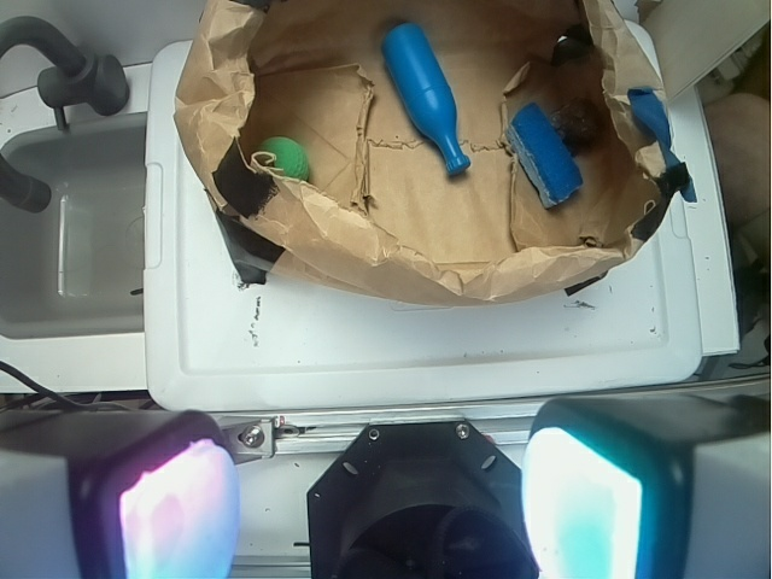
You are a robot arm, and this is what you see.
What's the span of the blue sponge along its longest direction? 2.7 in
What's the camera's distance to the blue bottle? 10.6 in
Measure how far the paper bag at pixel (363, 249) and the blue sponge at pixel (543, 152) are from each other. 6.9 in
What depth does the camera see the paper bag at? 6.6 in
